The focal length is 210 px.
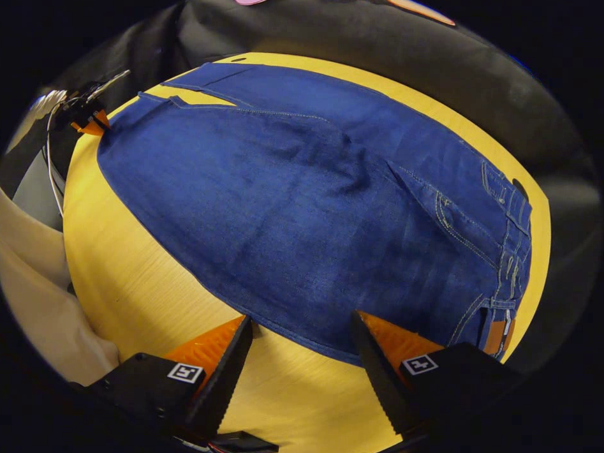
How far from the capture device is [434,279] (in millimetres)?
150

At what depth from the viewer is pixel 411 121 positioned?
231 millimetres

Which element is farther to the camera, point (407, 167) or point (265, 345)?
point (407, 167)

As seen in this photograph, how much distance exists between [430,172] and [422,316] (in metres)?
0.17

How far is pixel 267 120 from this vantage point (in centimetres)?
22.3

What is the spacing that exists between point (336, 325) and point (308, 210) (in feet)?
0.36

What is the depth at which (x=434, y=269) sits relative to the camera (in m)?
0.15

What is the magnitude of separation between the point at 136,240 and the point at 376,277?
0.25 meters

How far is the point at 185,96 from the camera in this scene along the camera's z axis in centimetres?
27.4

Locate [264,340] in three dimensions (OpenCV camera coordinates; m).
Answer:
(-0.030, 0.104, 0.140)

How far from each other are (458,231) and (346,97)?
0.26 meters

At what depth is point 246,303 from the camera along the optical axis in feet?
0.49

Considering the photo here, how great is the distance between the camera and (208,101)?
25.6cm

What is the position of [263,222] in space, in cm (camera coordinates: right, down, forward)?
(-3.3, -0.3, 17.3)

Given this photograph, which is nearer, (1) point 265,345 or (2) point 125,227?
(1) point 265,345

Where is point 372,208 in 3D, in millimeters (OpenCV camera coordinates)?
(64, -19, 178)

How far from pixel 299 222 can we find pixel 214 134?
0.17 meters

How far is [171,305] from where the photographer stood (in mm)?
152

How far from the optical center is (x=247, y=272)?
0.16 meters

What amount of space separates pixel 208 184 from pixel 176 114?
0.669 ft
